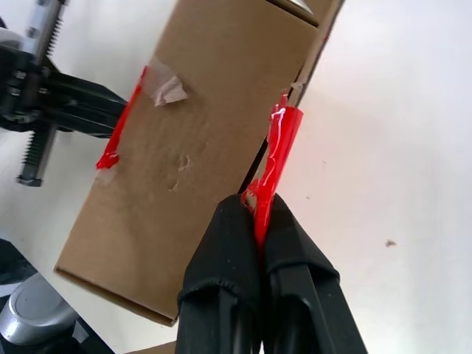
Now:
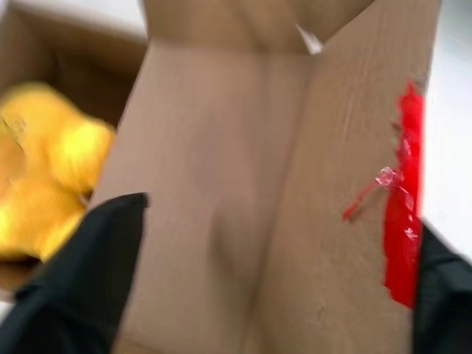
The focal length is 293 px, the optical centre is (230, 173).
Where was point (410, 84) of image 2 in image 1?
moved
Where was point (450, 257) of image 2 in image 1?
on the gripper
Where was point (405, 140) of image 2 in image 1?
moved
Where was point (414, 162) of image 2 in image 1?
moved
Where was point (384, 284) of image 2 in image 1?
moved
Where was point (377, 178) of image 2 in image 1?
moved
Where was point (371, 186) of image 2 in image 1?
moved
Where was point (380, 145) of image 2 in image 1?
moved
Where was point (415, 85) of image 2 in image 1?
moved
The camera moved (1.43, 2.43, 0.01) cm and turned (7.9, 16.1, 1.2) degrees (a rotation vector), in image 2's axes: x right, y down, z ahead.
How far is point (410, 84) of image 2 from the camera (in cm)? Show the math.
Same point in image 1: it moved, so can't triangulate
Depth by eye ≈ 7.3 cm
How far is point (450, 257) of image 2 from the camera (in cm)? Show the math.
Same point in image 1: it moves with the camera, so can't triangulate
Depth by eye ≈ 6.1 cm
